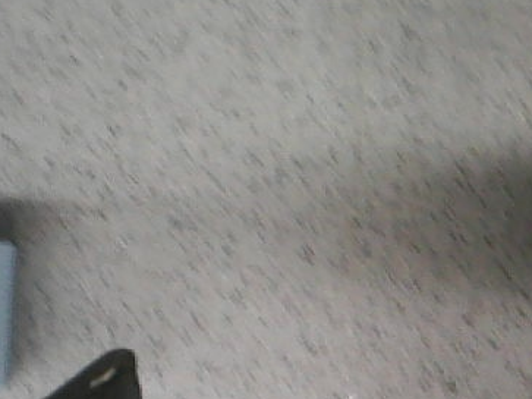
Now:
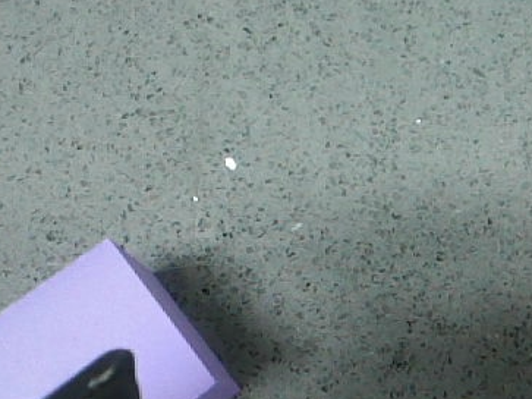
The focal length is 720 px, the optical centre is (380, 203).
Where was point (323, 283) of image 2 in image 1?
out of view
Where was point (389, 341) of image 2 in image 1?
out of view
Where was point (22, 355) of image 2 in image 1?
out of view
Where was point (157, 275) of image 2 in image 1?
out of view
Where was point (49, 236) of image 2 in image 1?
out of view
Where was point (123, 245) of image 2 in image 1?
out of view
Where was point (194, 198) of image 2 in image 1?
out of view
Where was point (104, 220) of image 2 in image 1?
out of view
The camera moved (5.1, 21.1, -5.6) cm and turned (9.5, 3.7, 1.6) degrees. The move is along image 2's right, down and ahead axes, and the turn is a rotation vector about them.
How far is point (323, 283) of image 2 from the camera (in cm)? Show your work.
In image 1: out of view, so can't triangulate
Depth by eye: about 29.6 cm
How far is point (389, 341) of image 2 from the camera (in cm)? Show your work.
In image 1: out of view, so can't triangulate
Depth by eye: about 29.2 cm
